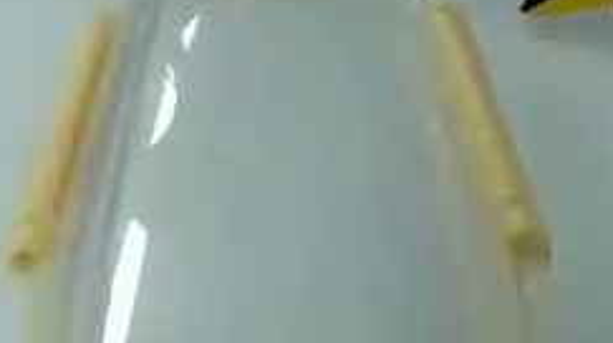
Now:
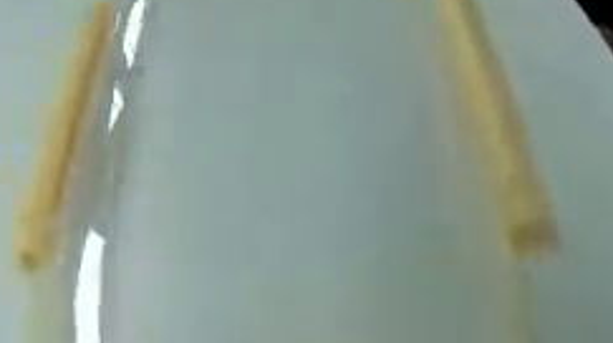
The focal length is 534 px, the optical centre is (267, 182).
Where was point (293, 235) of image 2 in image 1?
[382, 310]
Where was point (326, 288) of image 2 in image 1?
out of view
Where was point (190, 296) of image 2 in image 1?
out of view
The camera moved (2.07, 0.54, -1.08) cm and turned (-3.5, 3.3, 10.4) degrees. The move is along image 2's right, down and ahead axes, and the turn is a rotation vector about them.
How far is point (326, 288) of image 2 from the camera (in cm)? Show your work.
Same point in image 1: out of view, so can't triangulate
Depth by eye ≈ 14.4 cm
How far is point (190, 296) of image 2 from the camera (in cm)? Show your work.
Same point in image 1: out of view, so can't triangulate
Depth by eye ≈ 14.7 cm
